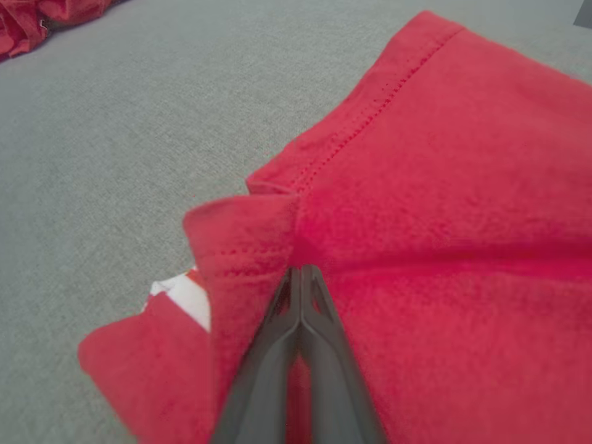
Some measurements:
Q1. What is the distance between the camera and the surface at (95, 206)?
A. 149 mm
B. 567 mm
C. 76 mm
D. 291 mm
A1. A.

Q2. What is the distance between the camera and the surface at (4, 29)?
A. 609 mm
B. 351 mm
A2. B.

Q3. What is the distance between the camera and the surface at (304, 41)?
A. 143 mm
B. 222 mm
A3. B.

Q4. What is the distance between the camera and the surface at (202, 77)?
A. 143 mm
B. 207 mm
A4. B.

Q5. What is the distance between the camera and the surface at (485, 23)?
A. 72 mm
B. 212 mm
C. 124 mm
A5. B.

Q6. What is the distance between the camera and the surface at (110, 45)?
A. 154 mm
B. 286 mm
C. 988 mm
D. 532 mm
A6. B.

